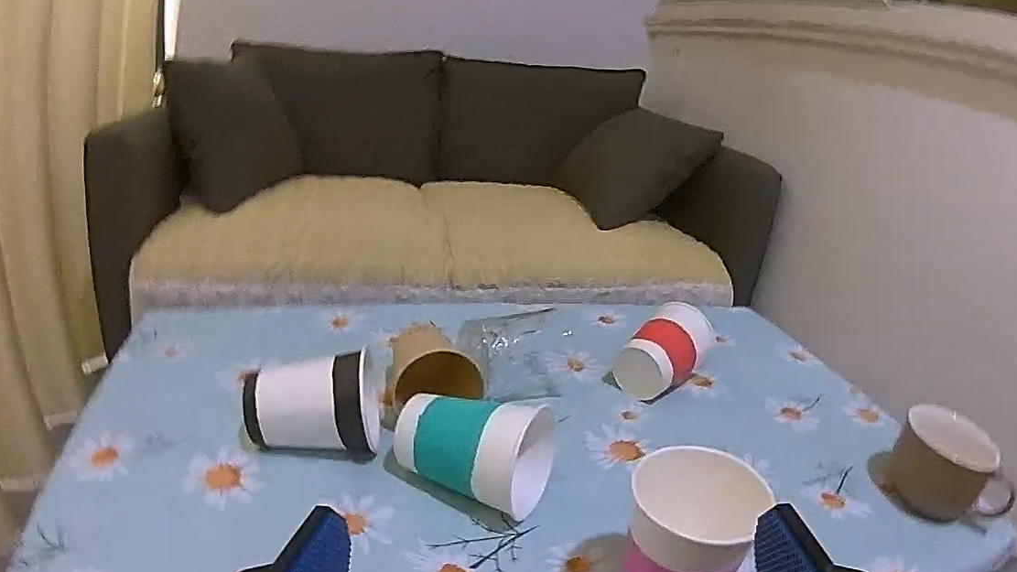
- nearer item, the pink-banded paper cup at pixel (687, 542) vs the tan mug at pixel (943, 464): pink-banded paper cup
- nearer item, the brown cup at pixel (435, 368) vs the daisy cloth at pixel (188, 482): daisy cloth
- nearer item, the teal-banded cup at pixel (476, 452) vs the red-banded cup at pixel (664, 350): teal-banded cup
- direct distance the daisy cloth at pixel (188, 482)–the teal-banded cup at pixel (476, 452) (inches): 8.2
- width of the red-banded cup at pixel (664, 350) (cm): 6.6
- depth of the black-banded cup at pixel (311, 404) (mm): 351
